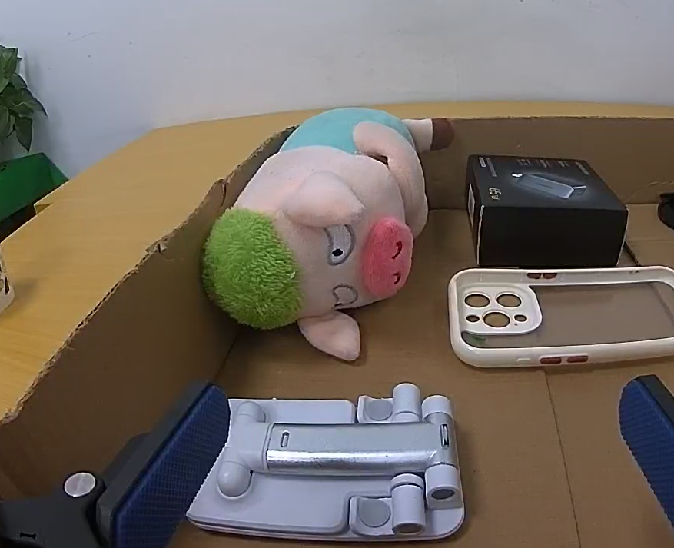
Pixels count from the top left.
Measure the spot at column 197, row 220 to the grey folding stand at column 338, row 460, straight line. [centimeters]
~13.6 centimetres.

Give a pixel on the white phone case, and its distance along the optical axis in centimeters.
column 576, row 314, 24.0 centimetres

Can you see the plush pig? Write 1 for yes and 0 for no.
1

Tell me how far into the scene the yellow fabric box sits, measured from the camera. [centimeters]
I don't see a yellow fabric box.

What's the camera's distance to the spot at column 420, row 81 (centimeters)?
~79.6 centimetres.

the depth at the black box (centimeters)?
~26.6 centimetres.

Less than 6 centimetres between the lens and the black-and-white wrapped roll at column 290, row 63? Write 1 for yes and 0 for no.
I don't see a black-and-white wrapped roll.

